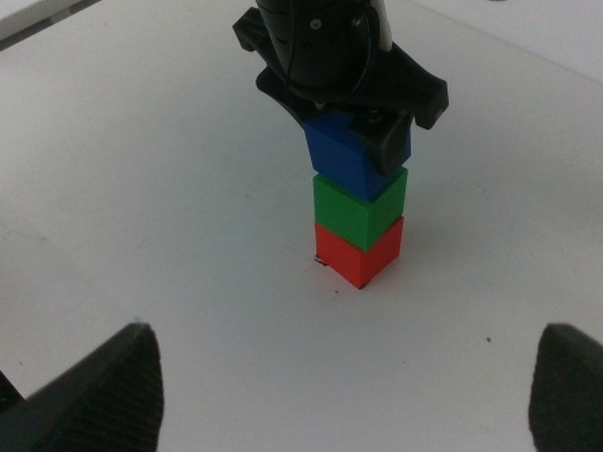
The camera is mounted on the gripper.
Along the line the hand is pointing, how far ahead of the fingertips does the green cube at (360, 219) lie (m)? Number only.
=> 0.30
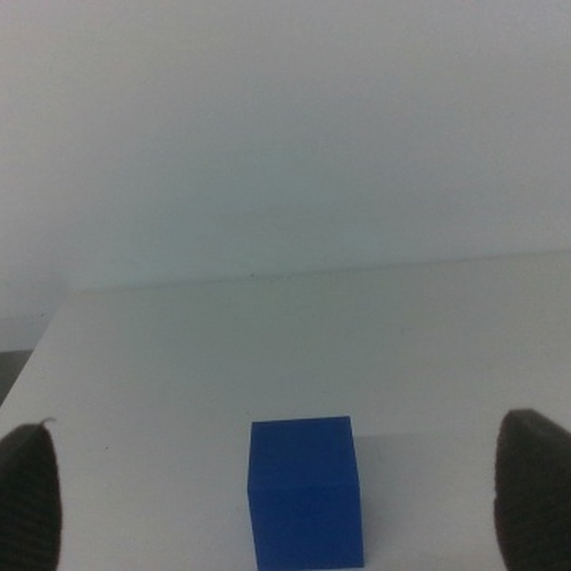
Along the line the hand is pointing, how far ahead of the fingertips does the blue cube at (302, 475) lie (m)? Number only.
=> 0.16
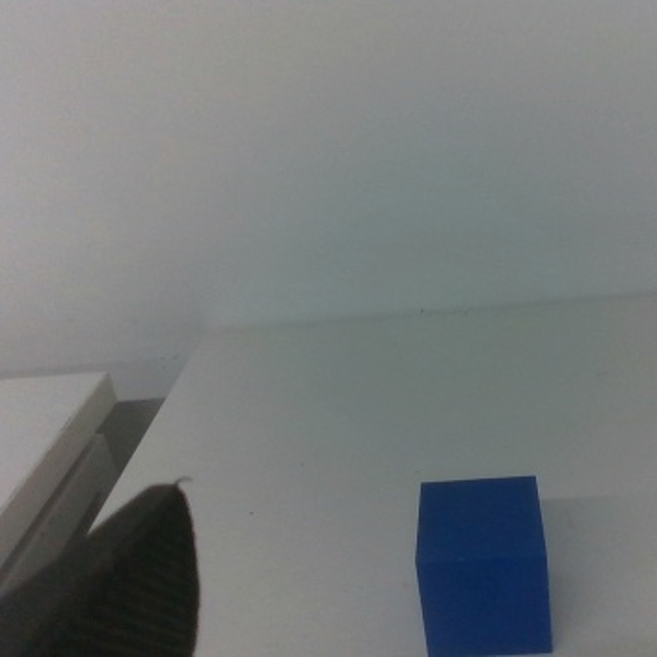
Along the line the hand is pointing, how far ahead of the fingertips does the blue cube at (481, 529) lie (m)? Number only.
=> 0.17
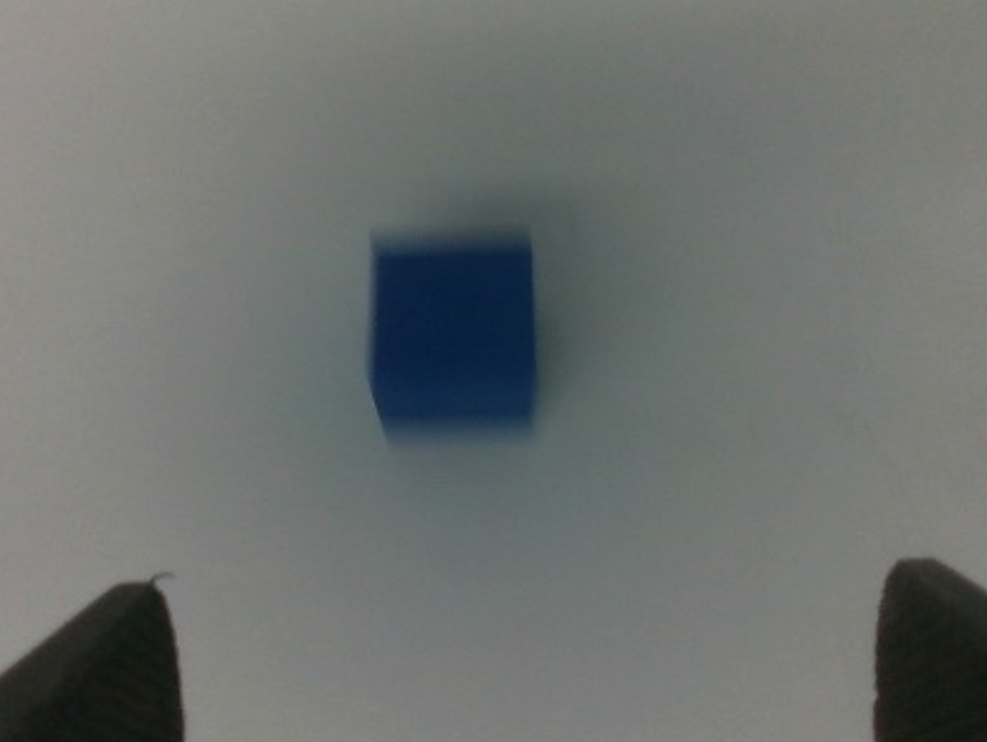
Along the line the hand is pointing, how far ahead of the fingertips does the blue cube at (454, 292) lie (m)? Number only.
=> 0.22
